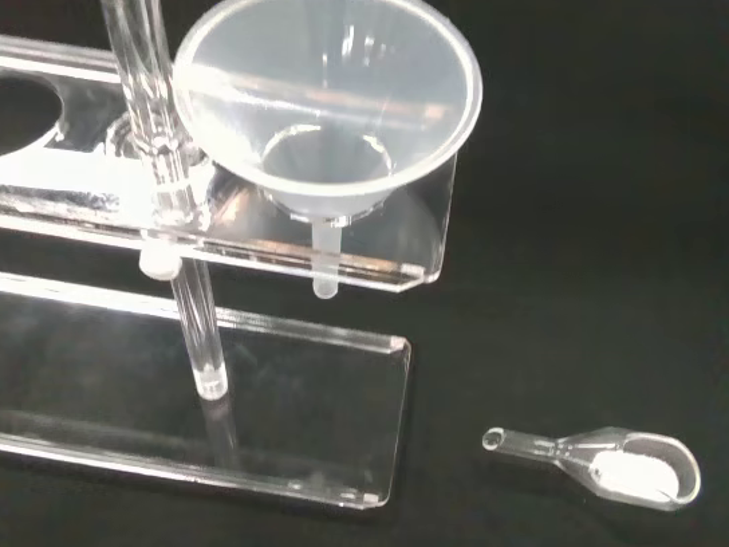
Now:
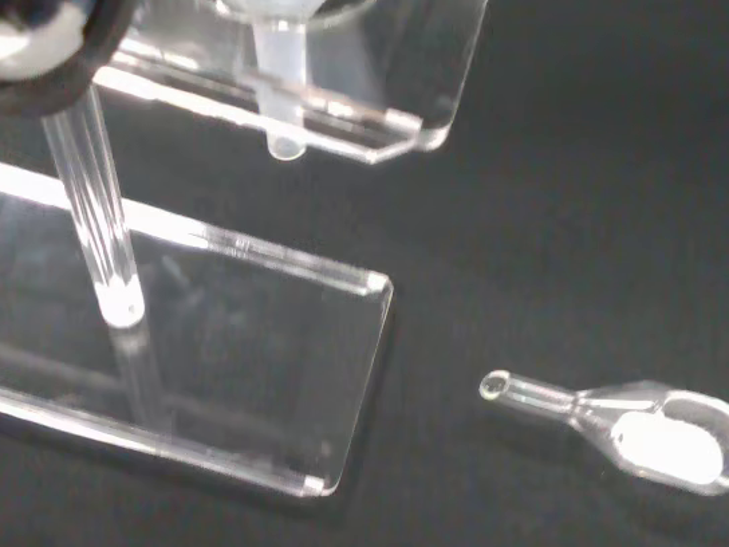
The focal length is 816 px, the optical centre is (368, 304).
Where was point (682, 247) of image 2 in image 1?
[637, 314]
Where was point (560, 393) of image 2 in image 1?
[544, 441]
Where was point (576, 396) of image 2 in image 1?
[556, 442]
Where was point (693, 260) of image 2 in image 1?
[647, 324]
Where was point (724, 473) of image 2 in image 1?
[679, 493]
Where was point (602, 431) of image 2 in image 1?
[580, 468]
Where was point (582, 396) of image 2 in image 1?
[561, 442]
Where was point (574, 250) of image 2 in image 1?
[549, 324]
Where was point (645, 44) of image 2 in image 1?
[597, 146]
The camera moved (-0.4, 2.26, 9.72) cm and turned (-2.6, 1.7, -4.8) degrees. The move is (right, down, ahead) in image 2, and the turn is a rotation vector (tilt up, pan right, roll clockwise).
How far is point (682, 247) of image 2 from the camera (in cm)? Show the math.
In image 1: (637, 314)
Lens distortion: small
Corrected for the turn = (637, 314) rotated by (2.6, -1.7, 4.8) degrees = (610, 298)
Parallax in x = 610 - 682 = -72 px
Pixels from centre = 610 - 368 = 242 px
Depth = (focal length * move right - pixels from centre * move ahead) / parallax = (816 * (-0.4) - 242 * 9.72) / (-72) = (-326.4 - 2352.24) / (-72) = -2678.64 / (-72) = 37.2 cm
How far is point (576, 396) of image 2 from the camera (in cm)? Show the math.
In image 1: (556, 442)
Lens distortion: small
Corrected for the turn = (556, 442) rotated by (2.6, -1.7, 4.8) degrees = (519, 417)
Parallax in x = 519 - 576 = -57 px
Pixels from centre = 519 - 368 = 151 px
Depth = (focal length * move right - pixels from centre * move ahead) / parallax = (816 * (-0.4) - 151 * 9.72) / (-57) = (-326.4 - 1467.72) / (-57) = -1794.12 / (-57) = 31.5 cm
